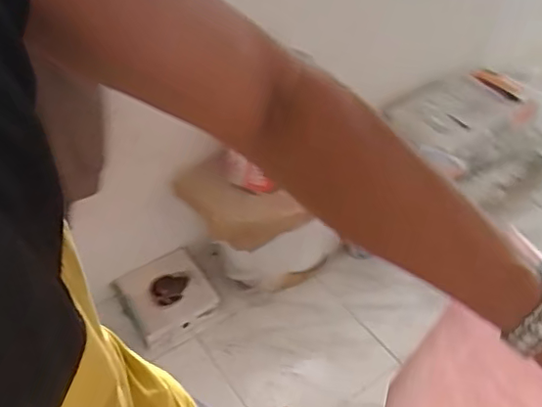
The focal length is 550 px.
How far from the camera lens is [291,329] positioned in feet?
5.19

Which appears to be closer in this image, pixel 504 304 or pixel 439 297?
pixel 504 304

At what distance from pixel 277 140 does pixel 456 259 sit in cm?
13.6

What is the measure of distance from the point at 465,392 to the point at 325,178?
18.01 inches

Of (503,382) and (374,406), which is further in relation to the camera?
(374,406)

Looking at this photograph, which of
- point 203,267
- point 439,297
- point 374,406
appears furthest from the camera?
point 203,267

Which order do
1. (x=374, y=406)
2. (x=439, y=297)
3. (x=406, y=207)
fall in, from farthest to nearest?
(x=439, y=297), (x=374, y=406), (x=406, y=207)

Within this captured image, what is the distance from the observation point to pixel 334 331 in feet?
5.16

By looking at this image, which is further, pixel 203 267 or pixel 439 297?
pixel 203 267

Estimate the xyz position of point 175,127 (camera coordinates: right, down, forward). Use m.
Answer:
(-0.221, -0.175, 1.264)

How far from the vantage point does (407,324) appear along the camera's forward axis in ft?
5.14

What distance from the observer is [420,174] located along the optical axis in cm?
32.7

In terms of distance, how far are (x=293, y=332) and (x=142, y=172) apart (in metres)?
0.63

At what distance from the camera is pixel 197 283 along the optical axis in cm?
163.0

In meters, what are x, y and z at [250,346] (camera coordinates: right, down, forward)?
(-0.056, 0.402, 1.533)

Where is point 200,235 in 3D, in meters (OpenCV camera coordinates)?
(-0.226, 0.101, 1.741)

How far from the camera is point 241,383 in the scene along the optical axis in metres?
1.46

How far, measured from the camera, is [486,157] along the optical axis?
6.573ft

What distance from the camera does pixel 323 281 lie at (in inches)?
67.36

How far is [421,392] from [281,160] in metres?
0.67

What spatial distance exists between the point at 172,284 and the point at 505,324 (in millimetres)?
1365

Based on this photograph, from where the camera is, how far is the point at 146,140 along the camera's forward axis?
1.31 m

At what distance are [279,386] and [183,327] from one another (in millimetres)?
317
